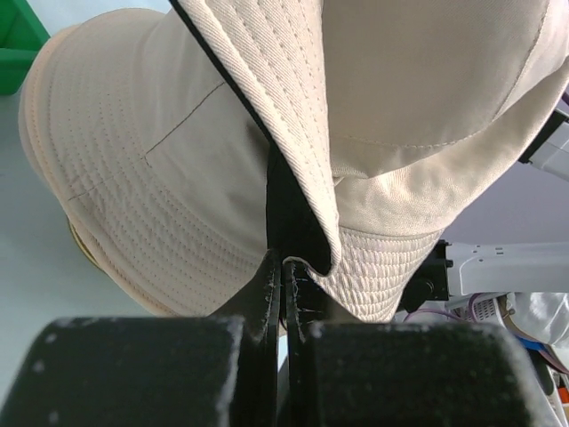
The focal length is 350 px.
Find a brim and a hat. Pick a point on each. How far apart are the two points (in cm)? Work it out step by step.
Brim: at (155, 248), depth ≈ 20.0 cm
Hat: at (131, 159), depth ≈ 19.1 cm
Gap across the image ≈ 5.1 cm
Depth gap = 20.0 - 19.1 = 0.9 cm
Straight-line distance = √(gap across the image² + depth gap²) = √(5.1² + 0.9²) = 5.2 cm
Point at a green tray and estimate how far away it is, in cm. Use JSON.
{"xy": [24, 35], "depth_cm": 27.4}
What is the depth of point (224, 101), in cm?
16.5
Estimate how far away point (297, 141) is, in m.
0.104
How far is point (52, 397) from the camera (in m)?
0.029
